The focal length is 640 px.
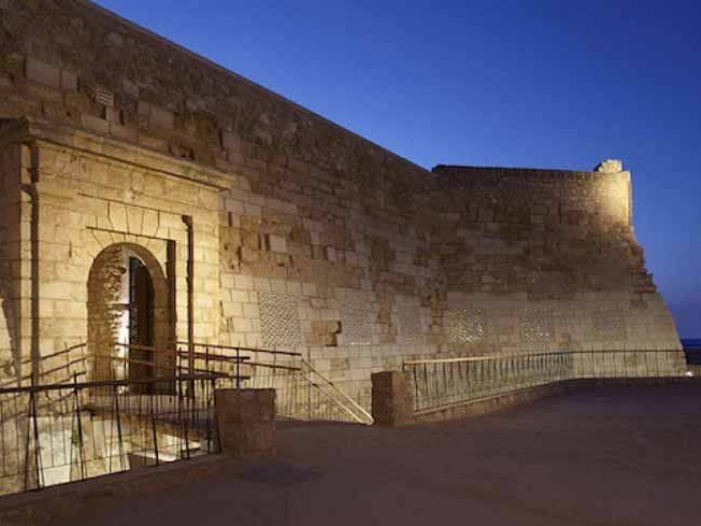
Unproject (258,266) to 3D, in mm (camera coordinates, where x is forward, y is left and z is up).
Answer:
(10404, 1510, -53)

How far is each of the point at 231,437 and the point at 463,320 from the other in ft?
37.4

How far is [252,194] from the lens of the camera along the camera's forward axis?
10527 mm

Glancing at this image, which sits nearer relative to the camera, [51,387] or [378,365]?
[51,387]

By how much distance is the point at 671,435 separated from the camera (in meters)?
7.24

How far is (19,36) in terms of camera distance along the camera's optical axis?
7.36m

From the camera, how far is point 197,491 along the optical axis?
4433mm

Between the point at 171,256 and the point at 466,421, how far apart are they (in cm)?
459

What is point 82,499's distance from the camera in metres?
3.95

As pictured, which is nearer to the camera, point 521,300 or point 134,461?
point 134,461

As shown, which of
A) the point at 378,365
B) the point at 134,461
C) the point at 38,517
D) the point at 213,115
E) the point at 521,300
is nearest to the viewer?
the point at 38,517

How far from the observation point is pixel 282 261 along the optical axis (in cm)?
1095

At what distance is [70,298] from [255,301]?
3397 millimetres

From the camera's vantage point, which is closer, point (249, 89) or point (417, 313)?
point (249, 89)

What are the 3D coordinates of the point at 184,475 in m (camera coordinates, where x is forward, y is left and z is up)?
(4.69, 1.23, -1.58)

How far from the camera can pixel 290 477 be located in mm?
4830

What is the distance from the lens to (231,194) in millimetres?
10106

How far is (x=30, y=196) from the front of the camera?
278 inches

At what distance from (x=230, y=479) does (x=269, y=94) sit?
7900 mm

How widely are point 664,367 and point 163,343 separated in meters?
14.0

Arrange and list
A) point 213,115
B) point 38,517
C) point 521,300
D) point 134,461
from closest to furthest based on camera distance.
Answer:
point 38,517, point 134,461, point 213,115, point 521,300

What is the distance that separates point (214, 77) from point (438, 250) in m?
7.86

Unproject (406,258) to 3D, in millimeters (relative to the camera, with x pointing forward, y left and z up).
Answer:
(14746, -1303, 100)
